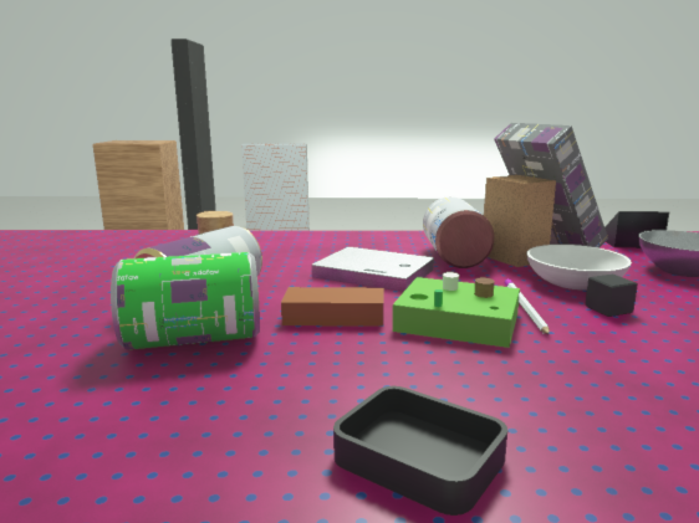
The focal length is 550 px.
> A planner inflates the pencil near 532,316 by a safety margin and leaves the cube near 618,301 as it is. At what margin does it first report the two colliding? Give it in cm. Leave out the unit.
5.9
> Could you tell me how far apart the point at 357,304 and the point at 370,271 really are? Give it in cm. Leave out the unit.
12.9
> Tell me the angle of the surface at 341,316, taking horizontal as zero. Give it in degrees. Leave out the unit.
90
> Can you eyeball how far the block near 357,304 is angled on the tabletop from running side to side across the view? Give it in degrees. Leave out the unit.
3
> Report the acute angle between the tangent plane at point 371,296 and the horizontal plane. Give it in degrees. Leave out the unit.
0
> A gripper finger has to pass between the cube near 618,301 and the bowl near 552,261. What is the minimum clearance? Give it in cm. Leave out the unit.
1.1
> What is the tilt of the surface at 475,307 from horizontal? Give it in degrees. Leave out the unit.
0
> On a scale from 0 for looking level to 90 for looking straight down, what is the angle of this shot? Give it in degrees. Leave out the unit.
16
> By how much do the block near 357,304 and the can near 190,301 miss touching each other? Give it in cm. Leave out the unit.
2.1
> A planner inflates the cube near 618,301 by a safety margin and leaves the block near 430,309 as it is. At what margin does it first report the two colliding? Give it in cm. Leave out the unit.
7.6
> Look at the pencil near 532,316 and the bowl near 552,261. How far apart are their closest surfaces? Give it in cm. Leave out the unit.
3.0
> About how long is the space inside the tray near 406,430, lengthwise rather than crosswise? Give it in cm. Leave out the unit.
8.1
